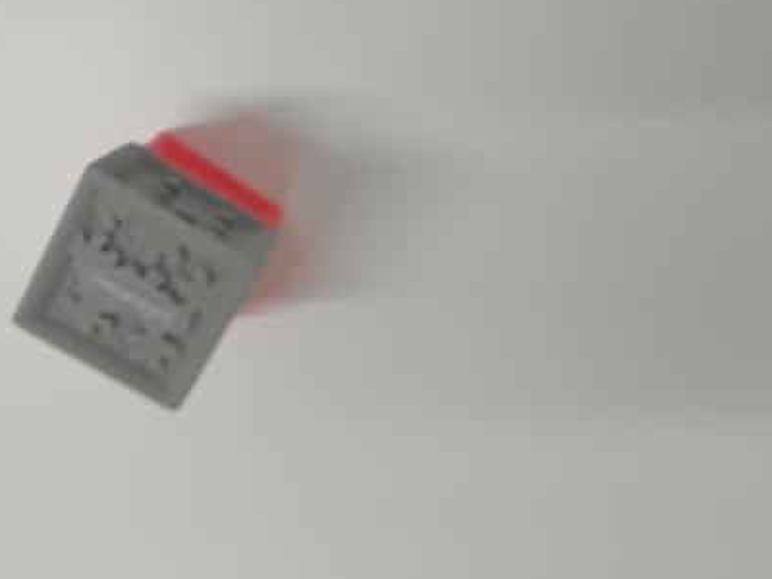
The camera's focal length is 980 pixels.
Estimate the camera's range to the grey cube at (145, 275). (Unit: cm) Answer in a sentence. From where the picture was taken, the grey cube at (145, 275) is about 28.7 centimeters away.
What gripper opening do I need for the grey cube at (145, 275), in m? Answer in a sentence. The breadth of the grey cube at (145, 275) is about 0.055 meters.
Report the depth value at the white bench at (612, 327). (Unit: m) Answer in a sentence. The camera is separated from the white bench at (612, 327) by 0.398 meters.
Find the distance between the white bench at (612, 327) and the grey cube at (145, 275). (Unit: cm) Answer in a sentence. The Euclidean distance from the white bench at (612, 327) to the grey cube at (145, 275) measures 19.8 centimeters.
